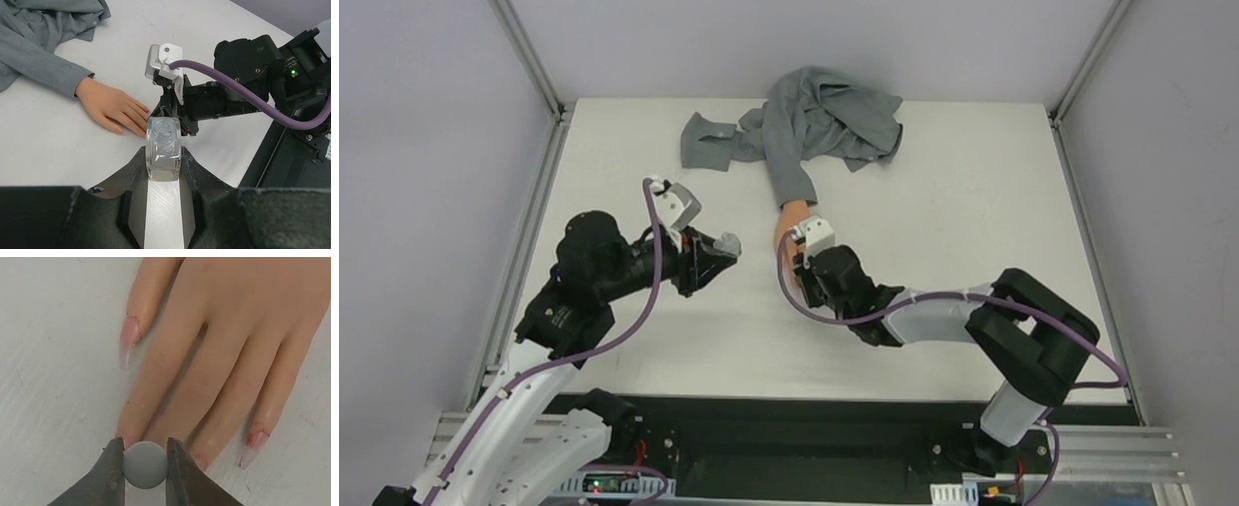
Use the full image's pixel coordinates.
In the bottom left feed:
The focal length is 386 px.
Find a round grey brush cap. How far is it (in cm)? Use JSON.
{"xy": [145, 466], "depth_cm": 12.4}
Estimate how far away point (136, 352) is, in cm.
19.0
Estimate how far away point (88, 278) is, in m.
0.20
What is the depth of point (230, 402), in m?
0.17
